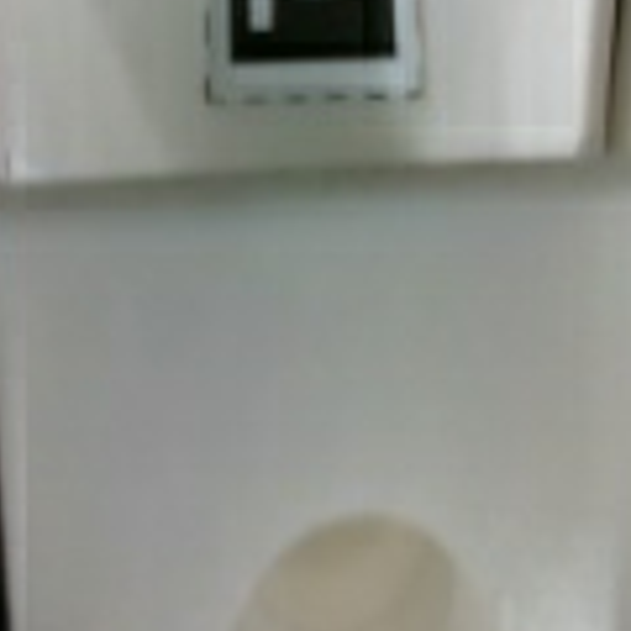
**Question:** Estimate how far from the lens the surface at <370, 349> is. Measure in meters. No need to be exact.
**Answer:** Approximately 0.09 meters.

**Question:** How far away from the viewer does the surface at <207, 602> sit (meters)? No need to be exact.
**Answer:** Approximately 0.09 meters.

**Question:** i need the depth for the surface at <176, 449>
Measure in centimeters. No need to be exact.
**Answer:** Approximately 9 centimeters.

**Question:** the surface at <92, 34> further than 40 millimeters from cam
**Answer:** Yes.

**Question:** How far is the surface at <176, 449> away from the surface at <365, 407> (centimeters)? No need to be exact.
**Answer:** Approximately 2 centimeters.

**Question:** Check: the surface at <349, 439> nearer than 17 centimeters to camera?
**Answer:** Yes.

